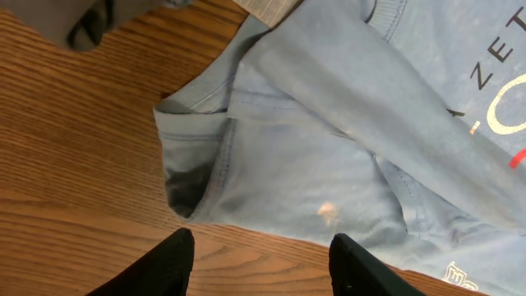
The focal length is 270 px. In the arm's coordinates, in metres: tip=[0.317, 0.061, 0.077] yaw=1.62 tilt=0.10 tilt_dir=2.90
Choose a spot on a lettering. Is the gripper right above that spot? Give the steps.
Lettering: pixel (477, 67)
Where the gripper would land: (259, 155)
Offset right in the image ≈ 0.132 m
Offset up in the image ≈ 0.056 m
Image right, in the arm's axes = (cos(yaw), sin(yaw)) = (cos(1.62), sin(1.62)) = (-0.049, 0.999)
Image up, in the arm's axes = (-sin(yaw), cos(yaw)) = (-0.999, -0.049)
Move = offset right · image right + offset up · image up = 0.132 · (-0.049, 0.999) + 0.056 · (-0.999, -0.049) = (-0.062, 0.129) m
New position = tip + move = (0.317, 0.061) + (-0.062, 0.129) = (0.255, 0.190) m
Length of the move = √((-0.062)² + 0.129²) = 0.143 m
Lined up (within 0.02 m)? 0.143 ≥ 0.02, so no
